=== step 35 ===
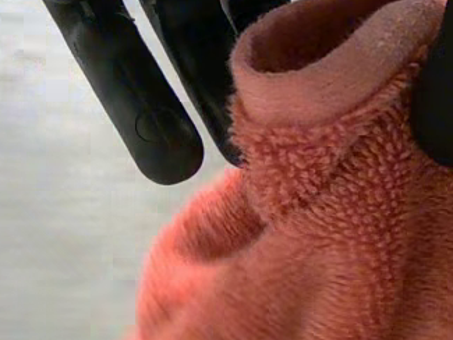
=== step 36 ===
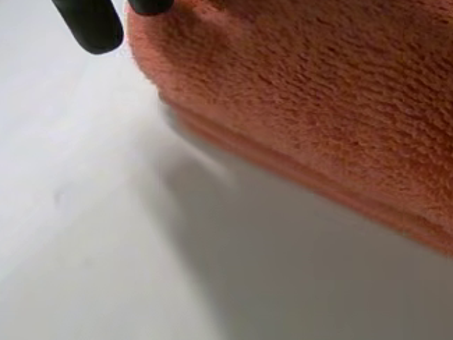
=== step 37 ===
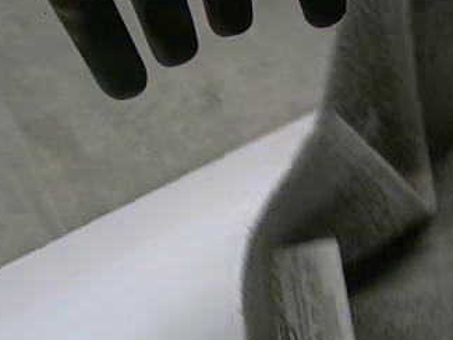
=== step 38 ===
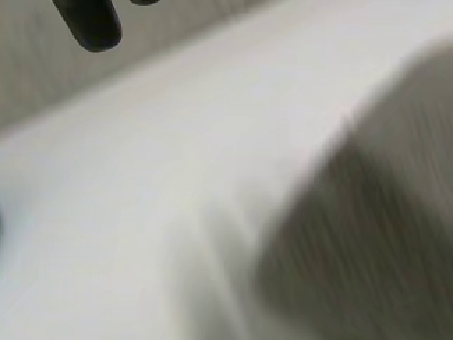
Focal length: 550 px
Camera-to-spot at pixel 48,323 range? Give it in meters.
0.304
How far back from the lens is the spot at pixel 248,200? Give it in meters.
0.319
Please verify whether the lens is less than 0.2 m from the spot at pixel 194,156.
no
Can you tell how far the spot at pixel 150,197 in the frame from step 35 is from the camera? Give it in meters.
0.644
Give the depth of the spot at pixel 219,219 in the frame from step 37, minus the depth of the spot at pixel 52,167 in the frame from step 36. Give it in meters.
0.174
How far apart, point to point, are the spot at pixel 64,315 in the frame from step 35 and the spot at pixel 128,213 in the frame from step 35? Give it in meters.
0.123
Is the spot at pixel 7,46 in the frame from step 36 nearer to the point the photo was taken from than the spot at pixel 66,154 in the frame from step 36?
no
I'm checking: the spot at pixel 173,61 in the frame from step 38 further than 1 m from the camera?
no
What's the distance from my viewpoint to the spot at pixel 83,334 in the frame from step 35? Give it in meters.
0.578
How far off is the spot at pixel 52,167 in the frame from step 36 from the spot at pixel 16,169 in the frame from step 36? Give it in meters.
0.023
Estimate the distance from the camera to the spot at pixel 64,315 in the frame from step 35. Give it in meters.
0.583
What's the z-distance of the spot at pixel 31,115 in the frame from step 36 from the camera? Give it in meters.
0.302
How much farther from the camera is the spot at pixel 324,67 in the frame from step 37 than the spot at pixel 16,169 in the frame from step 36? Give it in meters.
0.465
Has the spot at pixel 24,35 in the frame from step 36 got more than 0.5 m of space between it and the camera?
no
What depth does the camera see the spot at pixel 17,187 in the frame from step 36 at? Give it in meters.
0.262
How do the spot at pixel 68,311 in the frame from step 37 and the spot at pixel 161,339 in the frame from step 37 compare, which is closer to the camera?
spot at pixel 161,339 in the frame from step 37
